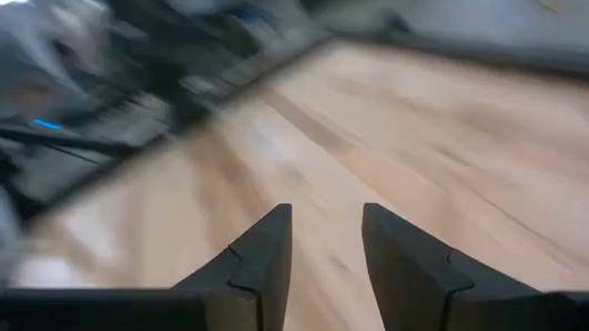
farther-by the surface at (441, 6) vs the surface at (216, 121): 241.8 centimetres
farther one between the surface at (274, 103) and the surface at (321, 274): the surface at (274, 103)
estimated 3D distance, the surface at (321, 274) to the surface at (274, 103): 39.9 centimetres
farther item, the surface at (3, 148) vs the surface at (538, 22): the surface at (538, 22)
